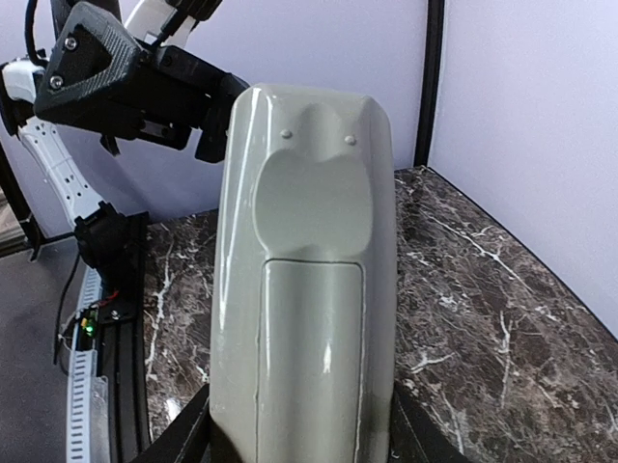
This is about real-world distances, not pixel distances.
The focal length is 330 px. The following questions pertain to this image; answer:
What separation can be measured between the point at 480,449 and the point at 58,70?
0.508 meters

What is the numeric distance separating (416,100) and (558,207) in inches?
17.52

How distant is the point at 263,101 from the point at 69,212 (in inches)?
18.16

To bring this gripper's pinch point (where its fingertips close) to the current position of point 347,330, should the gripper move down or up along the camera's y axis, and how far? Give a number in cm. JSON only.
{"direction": "up", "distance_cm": 2.9}

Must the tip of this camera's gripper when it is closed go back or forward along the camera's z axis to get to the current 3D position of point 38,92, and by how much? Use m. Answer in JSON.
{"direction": "forward", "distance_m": 0.032}

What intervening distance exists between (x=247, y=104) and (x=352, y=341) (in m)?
0.070

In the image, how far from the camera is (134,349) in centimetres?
42.5

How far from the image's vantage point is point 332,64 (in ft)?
2.116

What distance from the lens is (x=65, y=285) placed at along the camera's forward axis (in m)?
0.524

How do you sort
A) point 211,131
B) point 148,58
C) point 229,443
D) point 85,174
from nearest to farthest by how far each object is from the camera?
point 229,443 → point 148,58 → point 211,131 → point 85,174

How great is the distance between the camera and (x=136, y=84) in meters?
0.177

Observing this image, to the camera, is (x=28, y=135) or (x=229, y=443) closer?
(x=229, y=443)

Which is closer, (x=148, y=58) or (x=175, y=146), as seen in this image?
(x=148, y=58)

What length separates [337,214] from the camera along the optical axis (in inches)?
3.19

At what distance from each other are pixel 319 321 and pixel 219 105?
0.186m

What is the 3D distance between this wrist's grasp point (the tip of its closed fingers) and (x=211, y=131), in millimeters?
183

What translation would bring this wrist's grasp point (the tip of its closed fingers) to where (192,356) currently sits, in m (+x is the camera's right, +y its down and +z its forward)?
(-0.149, 0.120, 0.328)

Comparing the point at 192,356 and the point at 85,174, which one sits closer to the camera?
the point at 192,356

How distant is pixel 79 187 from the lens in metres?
0.421

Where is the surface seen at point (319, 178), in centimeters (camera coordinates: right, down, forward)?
(0.5, -1.3, 8.3)

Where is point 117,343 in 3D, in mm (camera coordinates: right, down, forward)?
(-279, 170, 434)

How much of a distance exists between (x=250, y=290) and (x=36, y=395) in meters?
0.517

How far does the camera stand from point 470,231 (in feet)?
1.990

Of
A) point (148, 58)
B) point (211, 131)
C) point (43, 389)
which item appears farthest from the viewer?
point (43, 389)

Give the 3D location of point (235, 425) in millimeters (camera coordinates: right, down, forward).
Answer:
(-16, 47, 71)

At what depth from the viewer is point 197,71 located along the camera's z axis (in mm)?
201

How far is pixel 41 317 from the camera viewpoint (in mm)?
457
